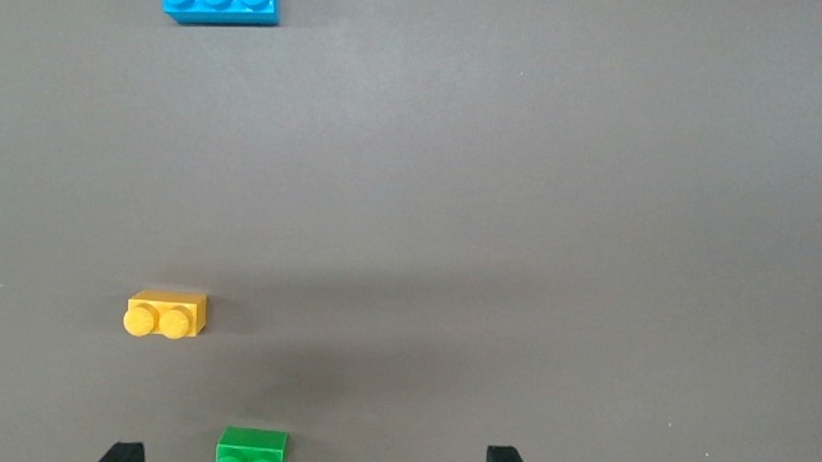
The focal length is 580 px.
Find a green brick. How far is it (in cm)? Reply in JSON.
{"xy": [249, 450], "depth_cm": 54.4}
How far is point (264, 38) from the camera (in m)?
0.53
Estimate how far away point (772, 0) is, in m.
0.53
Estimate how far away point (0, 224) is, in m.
0.54
